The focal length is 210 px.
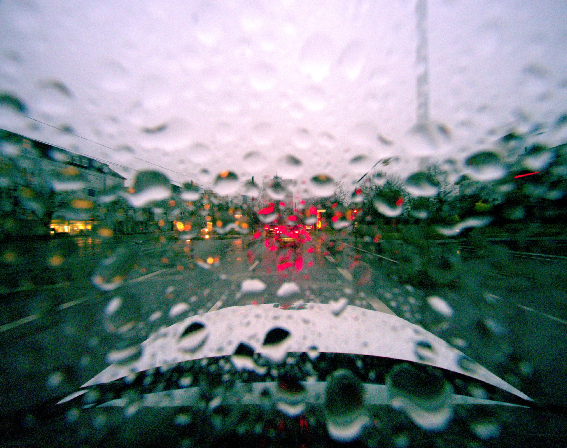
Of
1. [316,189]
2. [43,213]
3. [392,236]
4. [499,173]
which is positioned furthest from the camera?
[43,213]

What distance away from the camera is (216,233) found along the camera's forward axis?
35217mm

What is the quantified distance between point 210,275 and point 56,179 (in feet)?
172

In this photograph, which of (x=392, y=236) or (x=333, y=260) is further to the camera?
(x=392, y=236)

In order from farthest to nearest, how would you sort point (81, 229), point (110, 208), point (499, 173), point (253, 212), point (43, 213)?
point (110, 208), point (81, 229), point (43, 213), point (253, 212), point (499, 173)

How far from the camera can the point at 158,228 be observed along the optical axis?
77.5ft

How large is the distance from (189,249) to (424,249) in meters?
21.2

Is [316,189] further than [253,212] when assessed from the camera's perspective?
No

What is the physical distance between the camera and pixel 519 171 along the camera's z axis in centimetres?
568

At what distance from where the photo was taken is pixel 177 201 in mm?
69747

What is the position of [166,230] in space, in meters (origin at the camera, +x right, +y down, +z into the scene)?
(-13.68, 0.83, 24.00)

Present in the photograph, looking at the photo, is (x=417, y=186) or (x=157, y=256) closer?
(x=157, y=256)

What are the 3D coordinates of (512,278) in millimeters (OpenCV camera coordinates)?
(5955, 1454, 5610)

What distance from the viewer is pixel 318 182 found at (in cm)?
2572

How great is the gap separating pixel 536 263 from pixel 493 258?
85cm

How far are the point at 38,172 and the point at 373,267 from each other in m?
54.6

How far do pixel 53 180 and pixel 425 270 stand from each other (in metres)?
57.3

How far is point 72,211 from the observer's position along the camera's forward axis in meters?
41.9

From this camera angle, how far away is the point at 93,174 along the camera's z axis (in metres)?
46.3

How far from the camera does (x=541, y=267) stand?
6.59 metres

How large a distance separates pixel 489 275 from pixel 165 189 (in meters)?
83.4

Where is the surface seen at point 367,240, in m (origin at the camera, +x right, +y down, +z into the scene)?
(7.43, 1.63, 19.63)

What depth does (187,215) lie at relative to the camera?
2966 centimetres
